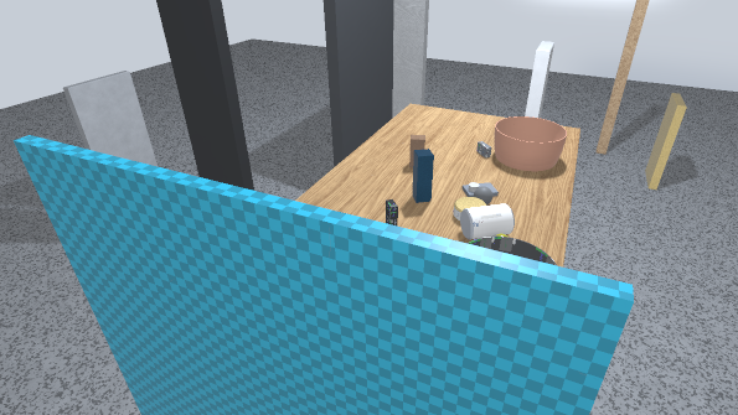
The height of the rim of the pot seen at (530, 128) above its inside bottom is 10.0 cm.
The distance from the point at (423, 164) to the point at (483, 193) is 17.7 cm.
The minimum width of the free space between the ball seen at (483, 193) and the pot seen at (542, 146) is 21.9 cm.
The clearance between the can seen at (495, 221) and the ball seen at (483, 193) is 6.8 cm.
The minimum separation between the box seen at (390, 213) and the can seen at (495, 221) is 15.3 cm.
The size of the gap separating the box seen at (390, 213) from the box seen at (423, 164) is 11.8 cm.
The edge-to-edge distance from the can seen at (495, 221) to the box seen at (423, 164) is 13.9 cm.
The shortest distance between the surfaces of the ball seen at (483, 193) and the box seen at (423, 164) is 11.3 cm.
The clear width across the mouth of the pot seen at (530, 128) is 21.5 cm.
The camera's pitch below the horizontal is 32 degrees.
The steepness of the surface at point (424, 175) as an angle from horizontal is 90 degrees.
